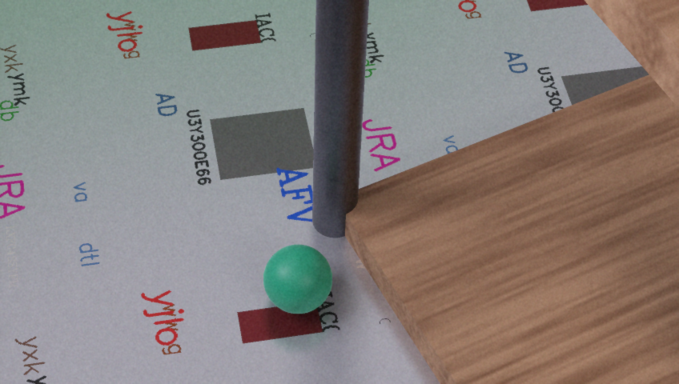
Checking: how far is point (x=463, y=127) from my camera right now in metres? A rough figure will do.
0.70
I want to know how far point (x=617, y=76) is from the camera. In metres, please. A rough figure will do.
0.73
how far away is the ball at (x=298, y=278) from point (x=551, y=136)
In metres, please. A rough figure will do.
0.15
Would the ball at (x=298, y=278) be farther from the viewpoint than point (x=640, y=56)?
yes
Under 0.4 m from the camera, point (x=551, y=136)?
no
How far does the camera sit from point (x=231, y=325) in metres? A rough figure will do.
0.63
